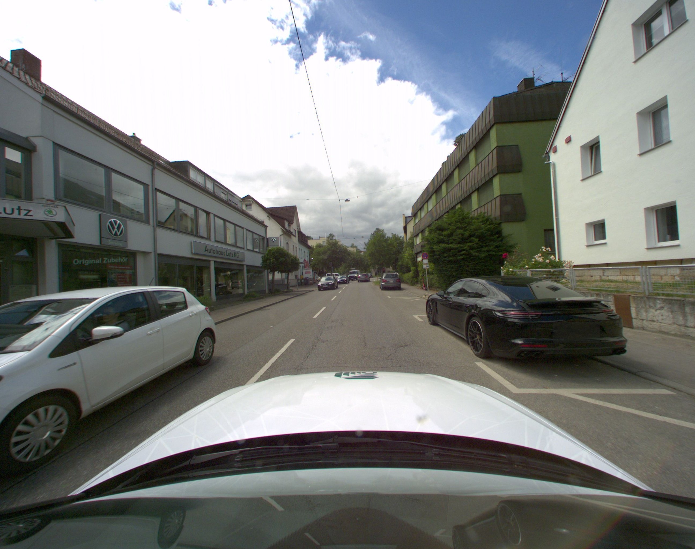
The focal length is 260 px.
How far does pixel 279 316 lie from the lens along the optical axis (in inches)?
388

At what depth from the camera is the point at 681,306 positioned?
4.77m

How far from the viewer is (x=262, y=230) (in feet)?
91.6

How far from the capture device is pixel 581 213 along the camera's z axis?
32.1ft

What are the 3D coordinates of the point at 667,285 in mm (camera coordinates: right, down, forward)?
(7127, 274, 5880)

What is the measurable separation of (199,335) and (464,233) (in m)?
14.0

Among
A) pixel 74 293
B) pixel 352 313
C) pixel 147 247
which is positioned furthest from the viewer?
pixel 147 247

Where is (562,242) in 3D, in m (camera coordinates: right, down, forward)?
(8.70, -1.23, 10.78)

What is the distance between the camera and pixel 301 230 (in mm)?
46921

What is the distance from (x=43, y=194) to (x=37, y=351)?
386 inches

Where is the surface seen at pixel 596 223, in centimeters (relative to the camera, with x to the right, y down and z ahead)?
(903, -180, 963)

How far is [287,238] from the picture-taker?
3853cm

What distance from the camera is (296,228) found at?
44.2m

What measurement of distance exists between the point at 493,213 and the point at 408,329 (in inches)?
481

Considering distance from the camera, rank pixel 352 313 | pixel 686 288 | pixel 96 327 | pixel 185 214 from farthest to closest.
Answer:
1. pixel 185 214
2. pixel 352 313
3. pixel 686 288
4. pixel 96 327

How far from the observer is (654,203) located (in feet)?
24.2

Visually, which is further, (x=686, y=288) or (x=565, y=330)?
(x=686, y=288)

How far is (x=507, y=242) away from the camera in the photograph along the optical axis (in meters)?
14.9

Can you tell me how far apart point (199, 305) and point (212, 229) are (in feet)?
51.3

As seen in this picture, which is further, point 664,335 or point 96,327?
point 664,335

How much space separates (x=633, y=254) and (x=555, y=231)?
322 centimetres

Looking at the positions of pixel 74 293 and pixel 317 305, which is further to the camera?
pixel 317 305

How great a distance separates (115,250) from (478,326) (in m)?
14.2
